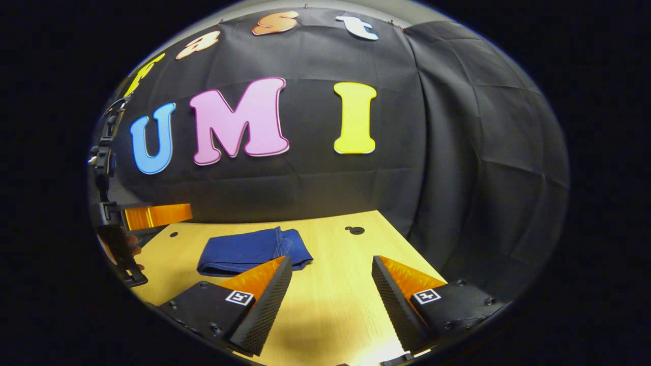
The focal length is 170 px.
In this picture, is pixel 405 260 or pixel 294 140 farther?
pixel 294 140

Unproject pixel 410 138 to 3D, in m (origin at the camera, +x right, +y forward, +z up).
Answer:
(0.364, 0.609, 0.237)

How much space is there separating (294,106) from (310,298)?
2.078 ft

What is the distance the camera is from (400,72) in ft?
1.69

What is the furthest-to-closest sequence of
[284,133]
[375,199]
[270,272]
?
1. [375,199]
2. [284,133]
3. [270,272]

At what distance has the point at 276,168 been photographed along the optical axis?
21.58 inches

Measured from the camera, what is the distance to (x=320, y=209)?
0.66m

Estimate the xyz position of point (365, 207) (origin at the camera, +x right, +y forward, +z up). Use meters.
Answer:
(0.171, 0.692, -0.102)

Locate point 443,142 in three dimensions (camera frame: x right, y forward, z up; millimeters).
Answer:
(515, 557, 221)

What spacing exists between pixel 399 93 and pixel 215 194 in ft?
2.94

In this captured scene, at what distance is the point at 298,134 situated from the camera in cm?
51.9

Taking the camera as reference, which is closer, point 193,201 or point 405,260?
point 405,260

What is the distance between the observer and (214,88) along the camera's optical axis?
37.3 cm

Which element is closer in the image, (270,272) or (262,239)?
(270,272)

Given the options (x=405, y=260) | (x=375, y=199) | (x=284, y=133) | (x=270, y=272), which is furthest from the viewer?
(x=375, y=199)

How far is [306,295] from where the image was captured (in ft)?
1.00

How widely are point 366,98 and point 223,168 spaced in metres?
0.60

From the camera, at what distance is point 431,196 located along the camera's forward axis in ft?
2.13

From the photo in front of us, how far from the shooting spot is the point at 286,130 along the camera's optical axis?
0.50 meters

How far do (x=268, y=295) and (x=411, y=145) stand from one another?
0.73 metres

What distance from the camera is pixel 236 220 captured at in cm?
61.8

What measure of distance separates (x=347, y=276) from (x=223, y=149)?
58.7 centimetres

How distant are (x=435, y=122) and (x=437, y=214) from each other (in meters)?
0.48
